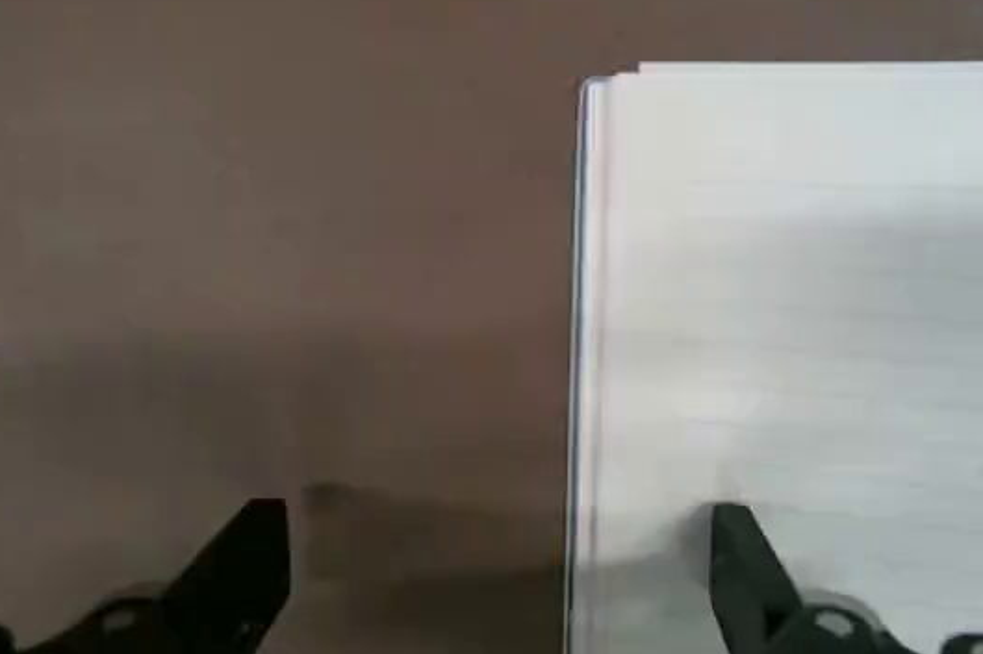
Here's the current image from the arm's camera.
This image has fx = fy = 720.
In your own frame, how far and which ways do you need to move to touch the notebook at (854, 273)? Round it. 0.07m to the right; 0.05m up; 0.01m back
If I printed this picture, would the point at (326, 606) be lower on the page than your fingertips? yes
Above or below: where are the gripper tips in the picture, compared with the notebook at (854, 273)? below
